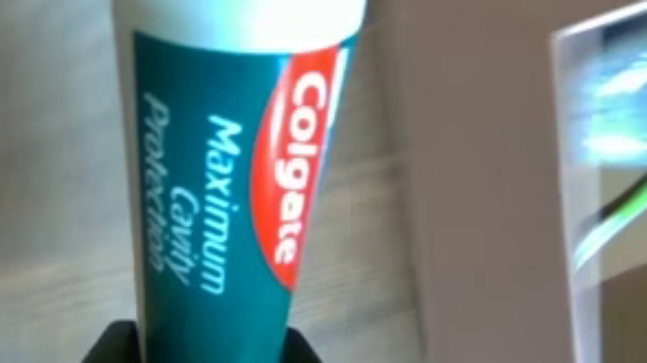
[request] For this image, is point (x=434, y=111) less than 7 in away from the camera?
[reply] no
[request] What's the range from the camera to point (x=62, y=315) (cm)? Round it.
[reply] 28 cm
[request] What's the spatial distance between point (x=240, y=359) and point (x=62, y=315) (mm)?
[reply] 234 mm
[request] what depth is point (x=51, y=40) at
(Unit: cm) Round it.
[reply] 25 cm
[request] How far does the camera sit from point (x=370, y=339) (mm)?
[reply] 359 mm
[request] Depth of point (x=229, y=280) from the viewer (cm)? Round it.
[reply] 7 cm
